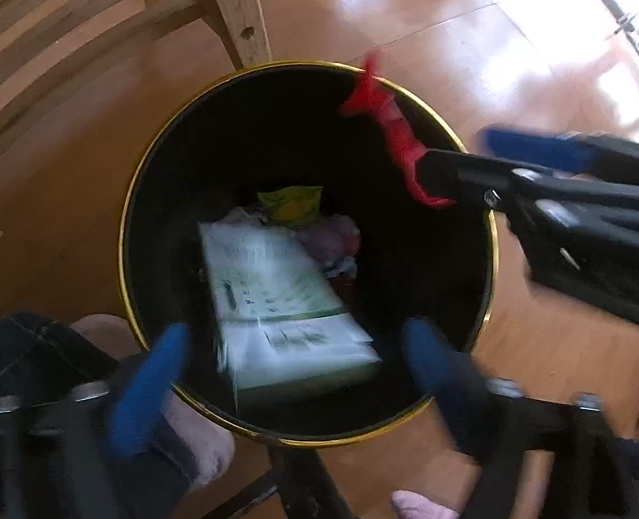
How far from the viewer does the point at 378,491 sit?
1.550 feet

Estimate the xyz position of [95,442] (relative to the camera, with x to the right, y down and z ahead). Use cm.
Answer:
(-4.8, 4.2, 5.3)

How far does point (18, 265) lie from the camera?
371mm

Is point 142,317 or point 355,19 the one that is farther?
point 355,19

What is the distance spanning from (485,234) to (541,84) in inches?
31.80

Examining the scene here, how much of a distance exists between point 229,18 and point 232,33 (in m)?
0.021

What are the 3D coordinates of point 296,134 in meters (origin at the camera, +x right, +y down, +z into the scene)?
(-0.019, -0.106, 0.270)

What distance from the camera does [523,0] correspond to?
2.476 ft

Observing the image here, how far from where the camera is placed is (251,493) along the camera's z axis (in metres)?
0.430

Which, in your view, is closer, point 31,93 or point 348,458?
point 31,93

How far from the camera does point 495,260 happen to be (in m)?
0.220

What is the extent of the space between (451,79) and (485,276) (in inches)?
21.73

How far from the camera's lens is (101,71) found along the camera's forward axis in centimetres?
20.5

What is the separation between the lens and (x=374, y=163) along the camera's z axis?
0.963 feet

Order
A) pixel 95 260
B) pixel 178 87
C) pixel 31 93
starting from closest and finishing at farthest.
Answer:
1. pixel 31 93
2. pixel 95 260
3. pixel 178 87

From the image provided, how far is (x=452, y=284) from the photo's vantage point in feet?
0.849

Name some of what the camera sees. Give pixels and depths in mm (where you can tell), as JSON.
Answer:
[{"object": "round black bin", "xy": [141, 219], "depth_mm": 172}, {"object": "red strip", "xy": [395, 138]}, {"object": "pale green box", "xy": [287, 311]}]

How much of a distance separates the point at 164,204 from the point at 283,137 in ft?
0.392
